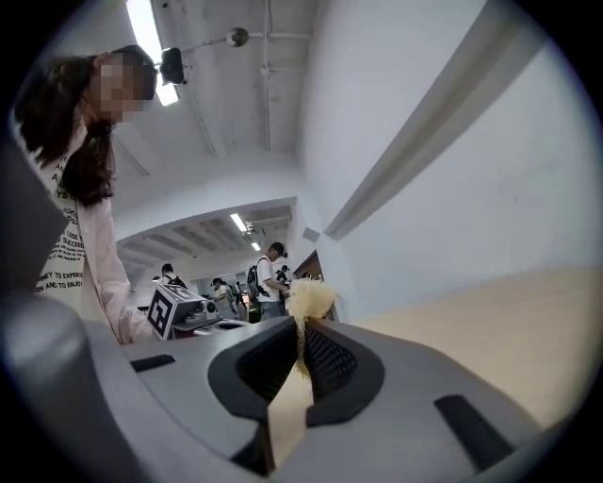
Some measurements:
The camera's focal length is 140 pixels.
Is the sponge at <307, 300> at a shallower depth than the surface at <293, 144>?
Yes
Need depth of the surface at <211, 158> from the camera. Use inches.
71.8 inches
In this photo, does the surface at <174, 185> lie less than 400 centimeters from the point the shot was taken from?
Yes
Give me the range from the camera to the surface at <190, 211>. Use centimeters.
156.7 centimeters
